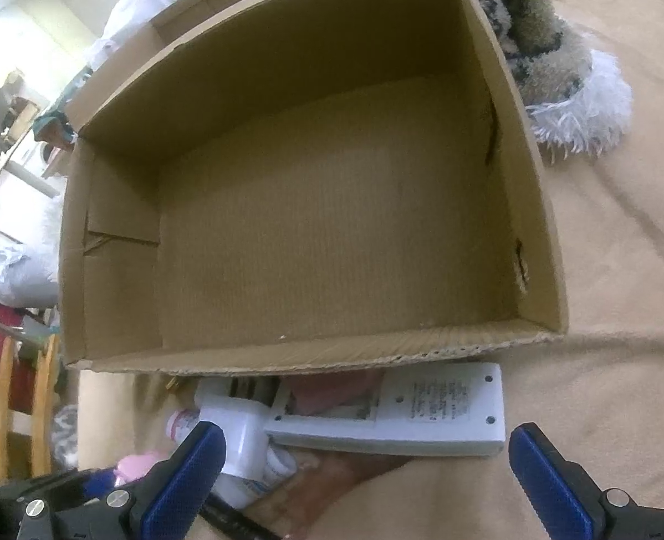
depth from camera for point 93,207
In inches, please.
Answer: about 8.6 in
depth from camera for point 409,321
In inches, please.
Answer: about 7.2 in
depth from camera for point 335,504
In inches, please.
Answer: about 6.0 in
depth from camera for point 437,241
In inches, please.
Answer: about 7.4 in
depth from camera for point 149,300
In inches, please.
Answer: about 10.4 in
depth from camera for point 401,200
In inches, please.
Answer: about 7.9 in
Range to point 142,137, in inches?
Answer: about 9.3 in
